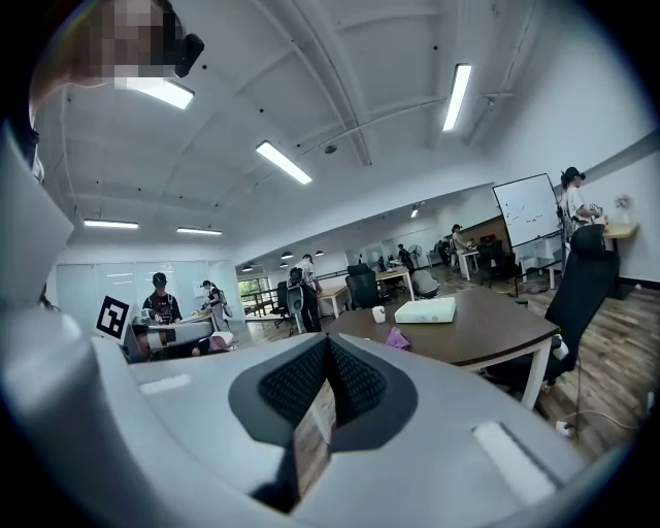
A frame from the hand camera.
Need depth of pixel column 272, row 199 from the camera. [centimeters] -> roughly 453.0 cm
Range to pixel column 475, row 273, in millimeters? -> roughly 3502 mm
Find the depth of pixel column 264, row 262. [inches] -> roughly 230.7 in
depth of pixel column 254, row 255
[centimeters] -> roughly 494.0 cm
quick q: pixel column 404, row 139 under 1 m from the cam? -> no
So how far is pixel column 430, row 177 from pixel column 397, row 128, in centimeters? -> roughly 129.4 cm
